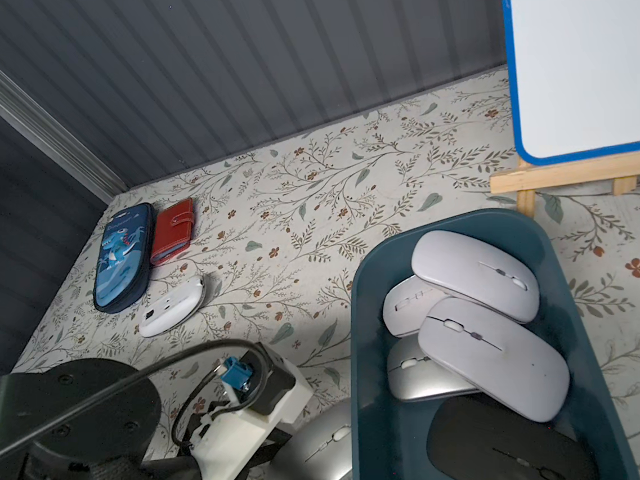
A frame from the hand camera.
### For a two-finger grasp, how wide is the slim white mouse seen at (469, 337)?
~56 mm

